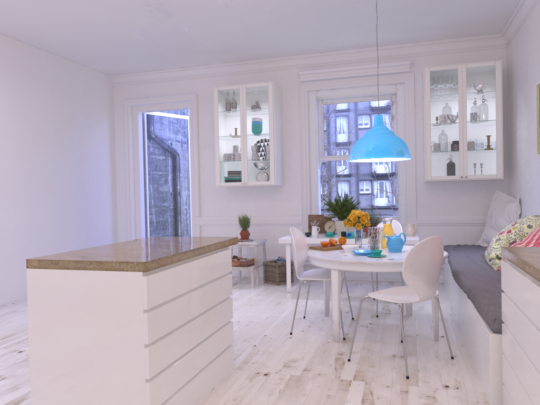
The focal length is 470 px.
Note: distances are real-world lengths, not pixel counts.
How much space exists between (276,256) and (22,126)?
3464 mm

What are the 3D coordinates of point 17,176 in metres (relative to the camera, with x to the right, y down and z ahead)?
(-2.83, -0.29, 5.25)

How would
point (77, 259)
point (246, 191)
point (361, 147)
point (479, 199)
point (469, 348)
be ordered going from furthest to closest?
point (246, 191)
point (479, 199)
point (361, 147)
point (469, 348)
point (77, 259)

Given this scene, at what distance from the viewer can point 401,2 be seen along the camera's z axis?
4.48 m

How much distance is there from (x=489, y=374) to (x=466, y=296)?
37.8 inches

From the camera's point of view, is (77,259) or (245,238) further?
(245,238)

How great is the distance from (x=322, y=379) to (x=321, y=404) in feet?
1.10

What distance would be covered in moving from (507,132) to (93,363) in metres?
5.17

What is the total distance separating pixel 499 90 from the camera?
203 inches

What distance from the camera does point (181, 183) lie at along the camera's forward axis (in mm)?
7658

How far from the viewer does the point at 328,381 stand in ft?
9.18

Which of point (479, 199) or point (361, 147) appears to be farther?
point (479, 199)

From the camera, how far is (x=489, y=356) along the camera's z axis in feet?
8.00

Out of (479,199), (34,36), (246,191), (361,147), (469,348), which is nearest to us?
(469,348)

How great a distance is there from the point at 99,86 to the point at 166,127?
1.19 m

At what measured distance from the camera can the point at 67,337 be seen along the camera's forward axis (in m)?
2.19

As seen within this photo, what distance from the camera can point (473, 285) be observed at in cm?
316

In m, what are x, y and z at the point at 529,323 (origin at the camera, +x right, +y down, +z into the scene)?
(1.00, 0.47, 1.80)

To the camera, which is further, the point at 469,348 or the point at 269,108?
the point at 269,108

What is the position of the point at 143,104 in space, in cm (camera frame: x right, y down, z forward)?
(-185, -144, 685)

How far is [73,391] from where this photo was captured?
219 centimetres

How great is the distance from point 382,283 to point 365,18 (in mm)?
3050

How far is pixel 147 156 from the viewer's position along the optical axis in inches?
283
